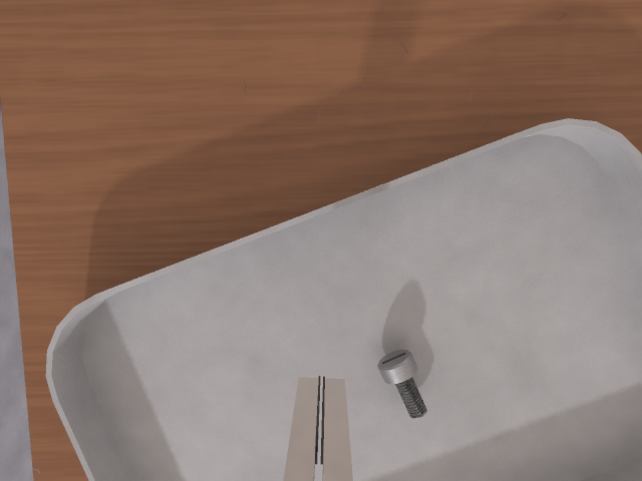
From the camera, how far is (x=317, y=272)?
0.216m

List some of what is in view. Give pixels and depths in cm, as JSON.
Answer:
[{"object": "tray", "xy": [371, 282], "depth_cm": 21.7}, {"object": "bolt", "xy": [400, 375], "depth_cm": 20.1}]

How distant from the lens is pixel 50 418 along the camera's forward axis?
226mm

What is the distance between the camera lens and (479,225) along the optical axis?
0.214 metres

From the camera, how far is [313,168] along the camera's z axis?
0.703ft

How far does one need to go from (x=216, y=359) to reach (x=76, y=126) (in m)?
0.142

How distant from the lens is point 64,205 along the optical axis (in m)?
0.216

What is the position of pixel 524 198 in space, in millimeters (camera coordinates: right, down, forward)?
(106, -22, 213)

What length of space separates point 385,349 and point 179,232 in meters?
0.127

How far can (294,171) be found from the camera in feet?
0.704

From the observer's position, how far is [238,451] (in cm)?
22.5

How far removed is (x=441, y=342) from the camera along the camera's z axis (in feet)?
0.720

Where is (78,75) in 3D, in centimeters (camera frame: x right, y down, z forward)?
(-12.5, -8.5, 21.0)

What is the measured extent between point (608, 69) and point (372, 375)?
201 mm
